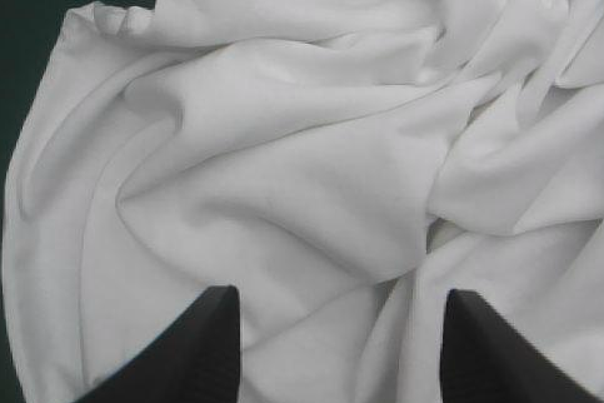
Question: Where along the depth axis is the T-shirt at (348,138), counting from the camera?
Answer: Around 0.230 metres.

Question: How much lateral travel brings the tool tip in line with the T-shirt at (348,138)?
Answer: About 0.004 metres right, I think.

Question: As viewed from the wrist camera, by how much is the T-shirt at (348,138) above or below the gripper's line?
Answer: Looks like 0.003 metres up.

